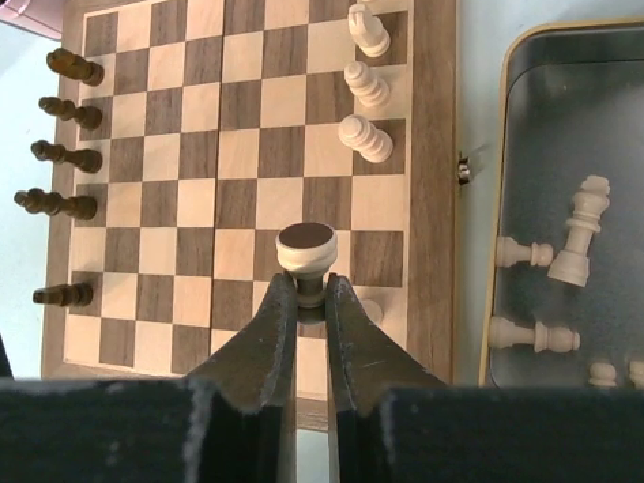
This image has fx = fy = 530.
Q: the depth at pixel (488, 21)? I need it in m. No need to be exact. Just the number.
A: 0.30
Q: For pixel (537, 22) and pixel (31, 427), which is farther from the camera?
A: pixel (537, 22)
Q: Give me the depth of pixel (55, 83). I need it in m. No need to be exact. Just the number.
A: 0.42
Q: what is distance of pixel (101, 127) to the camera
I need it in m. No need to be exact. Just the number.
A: 0.37
